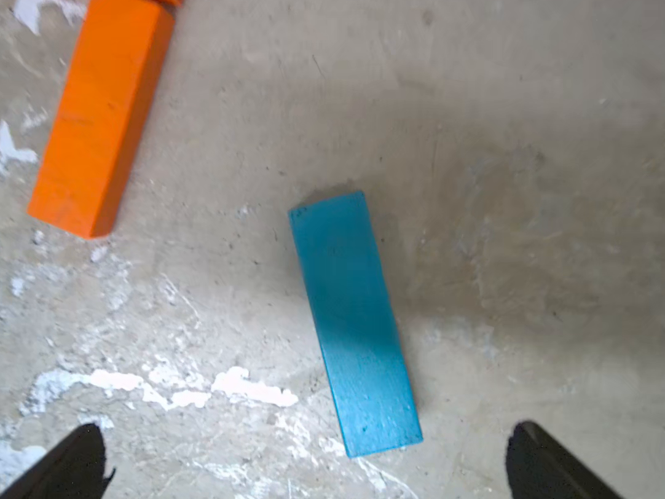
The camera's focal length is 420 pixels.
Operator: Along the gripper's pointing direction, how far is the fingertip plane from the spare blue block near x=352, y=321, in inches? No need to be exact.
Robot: Approx. 2 inches.
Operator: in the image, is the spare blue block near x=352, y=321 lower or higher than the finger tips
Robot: In the image, the spare blue block near x=352, y=321 appears higher than the finger tips.
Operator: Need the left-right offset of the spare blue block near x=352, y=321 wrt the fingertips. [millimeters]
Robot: Maybe 17 millimeters to the right.
